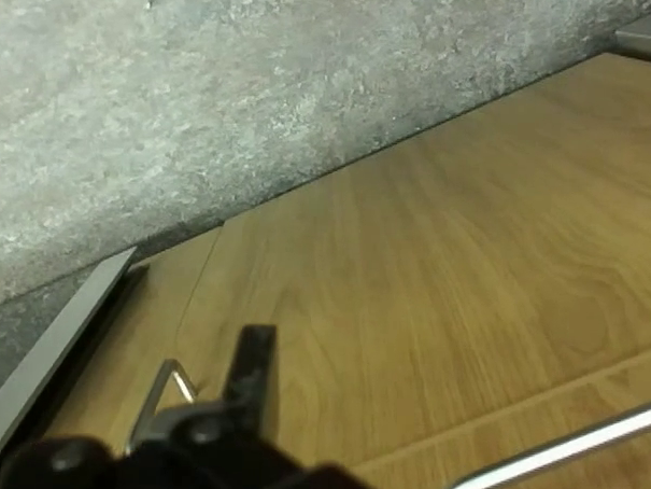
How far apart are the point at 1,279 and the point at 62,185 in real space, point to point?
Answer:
about 14.9 centimeters
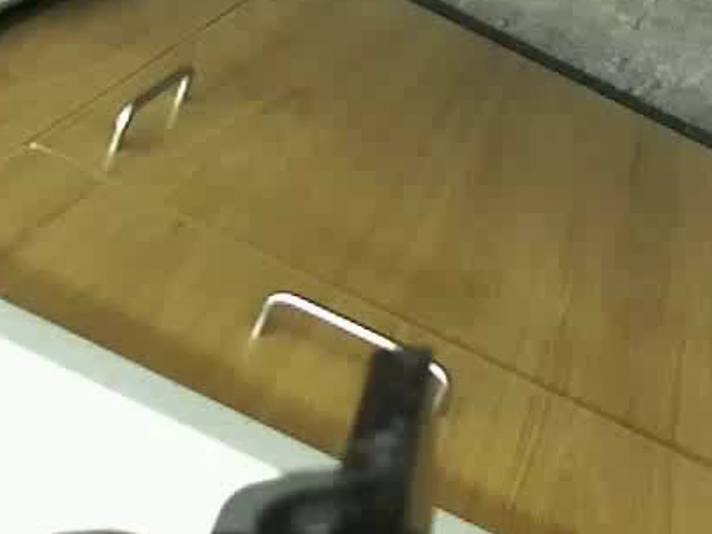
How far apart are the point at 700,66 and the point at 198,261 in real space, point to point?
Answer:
about 76.6 centimeters
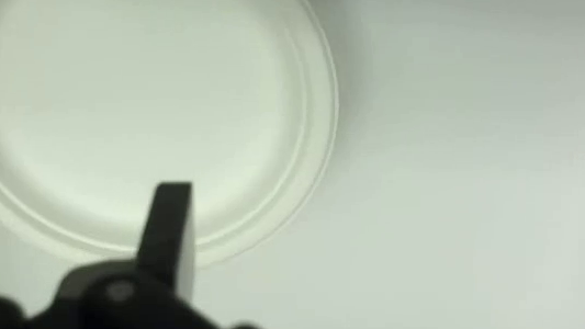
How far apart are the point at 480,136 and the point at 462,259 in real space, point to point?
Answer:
about 7.8 centimeters
